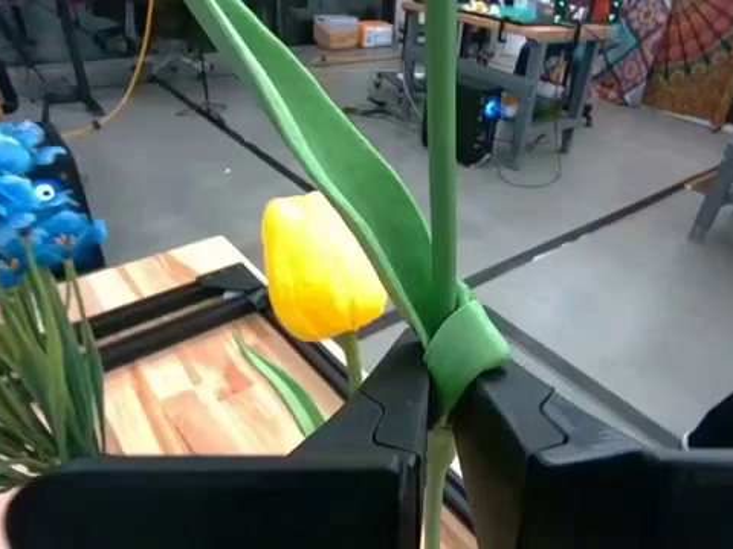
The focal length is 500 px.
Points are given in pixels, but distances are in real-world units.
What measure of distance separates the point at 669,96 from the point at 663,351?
324.5cm

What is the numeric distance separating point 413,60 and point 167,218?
7.260ft

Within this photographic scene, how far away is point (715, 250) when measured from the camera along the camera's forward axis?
2.379m

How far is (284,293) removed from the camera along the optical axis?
141 mm

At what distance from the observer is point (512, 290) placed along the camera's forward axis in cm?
206.7

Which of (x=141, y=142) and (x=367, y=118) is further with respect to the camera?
(x=367, y=118)

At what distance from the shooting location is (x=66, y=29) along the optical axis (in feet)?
11.502

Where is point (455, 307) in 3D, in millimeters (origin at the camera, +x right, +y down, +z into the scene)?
(17, 6, 95)

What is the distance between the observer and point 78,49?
3597mm

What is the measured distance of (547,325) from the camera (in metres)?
1.889

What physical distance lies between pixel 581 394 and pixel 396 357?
1.716 meters

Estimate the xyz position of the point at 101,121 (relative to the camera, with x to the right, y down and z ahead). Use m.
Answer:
(-1.761, -1.024, 3.409)

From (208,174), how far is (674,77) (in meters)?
3.817

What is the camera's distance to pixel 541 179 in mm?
2992

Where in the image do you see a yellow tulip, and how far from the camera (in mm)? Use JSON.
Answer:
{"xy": [315, 266], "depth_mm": 140}

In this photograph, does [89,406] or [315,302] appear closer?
[315,302]

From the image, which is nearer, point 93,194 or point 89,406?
point 89,406

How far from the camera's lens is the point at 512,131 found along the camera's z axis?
302.4 centimetres
